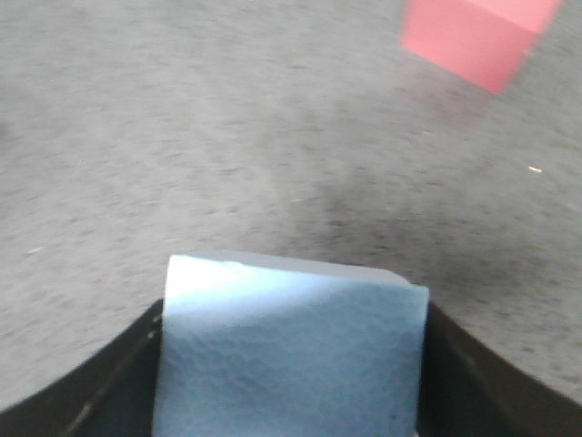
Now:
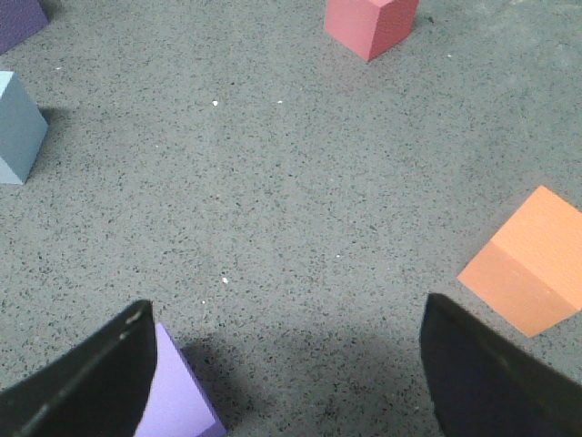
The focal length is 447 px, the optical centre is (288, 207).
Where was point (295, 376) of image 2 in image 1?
out of view
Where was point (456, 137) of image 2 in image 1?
out of view
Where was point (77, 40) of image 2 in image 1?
[38, 189]
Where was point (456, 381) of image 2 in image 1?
on the gripper
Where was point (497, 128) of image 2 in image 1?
out of view
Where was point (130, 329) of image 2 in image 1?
on the gripper
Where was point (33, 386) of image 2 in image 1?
on the gripper
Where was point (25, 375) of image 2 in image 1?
out of view
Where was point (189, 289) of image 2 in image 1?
out of view
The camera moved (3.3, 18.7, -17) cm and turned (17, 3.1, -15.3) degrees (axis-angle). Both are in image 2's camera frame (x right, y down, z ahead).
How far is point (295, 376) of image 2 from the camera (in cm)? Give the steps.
Match in image 1: out of view, so can't triangulate
Estimated depth ≈ 28.7 cm
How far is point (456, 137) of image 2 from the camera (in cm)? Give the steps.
Match in image 1: out of view, so can't triangulate
Estimated depth ≈ 39.1 cm
